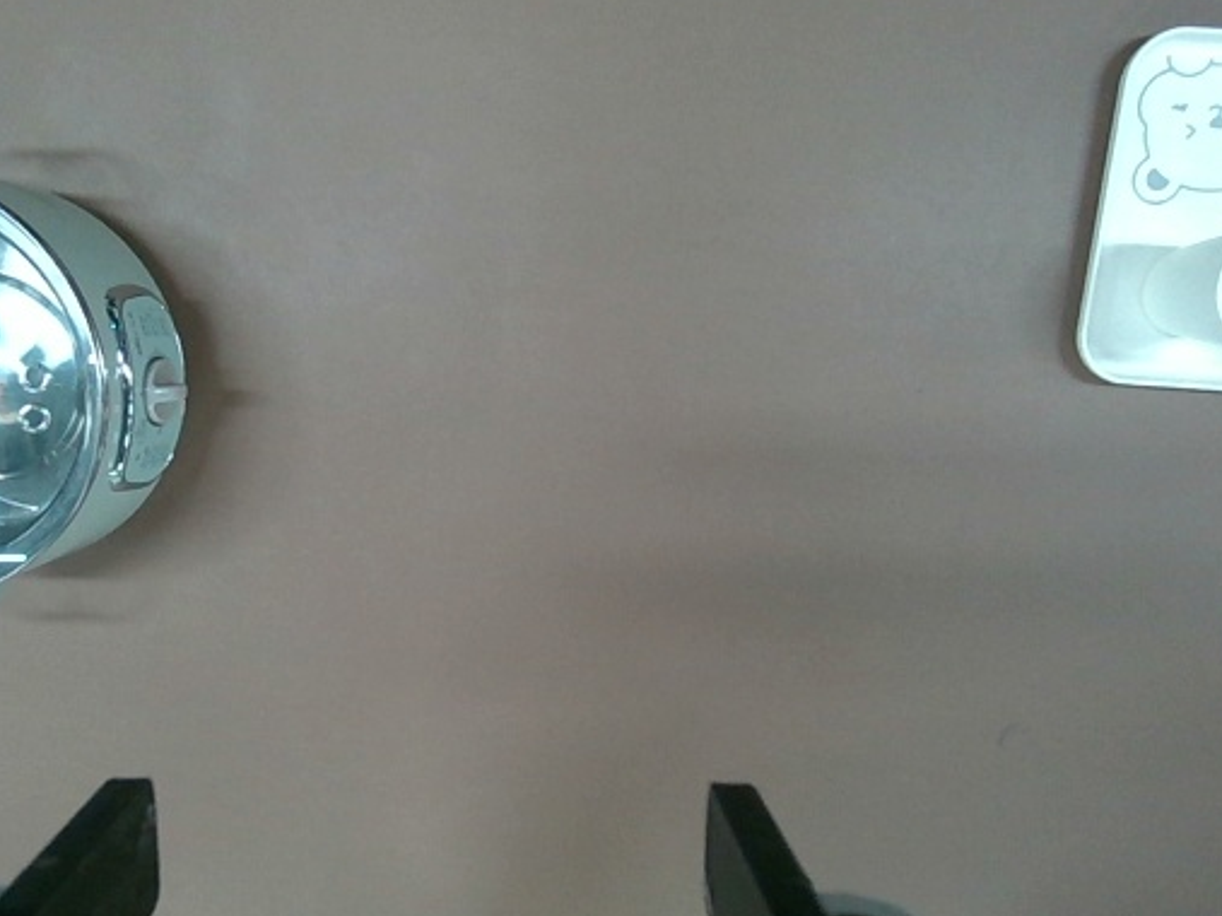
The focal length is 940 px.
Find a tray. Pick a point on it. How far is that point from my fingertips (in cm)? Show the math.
Where the fingertips would meet: at (431, 833), depth ≈ 16.4 cm
Tray: at (1172, 206), depth ≈ 59.8 cm
Ahead = object depth − fingertip depth = 59.8 − 16.4 = 43.4 cm
Right of the fingertips ≈ 45.1 cm
Down from the fingertips ≈ -23.9 cm
Straight-line distance = √(ahead² + right² + down²) = √(43.4² + 45.1² + (-23.9)²) = 67.0 cm
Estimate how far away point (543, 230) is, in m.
0.62
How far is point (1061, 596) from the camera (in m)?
0.65
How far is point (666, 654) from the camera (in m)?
0.66
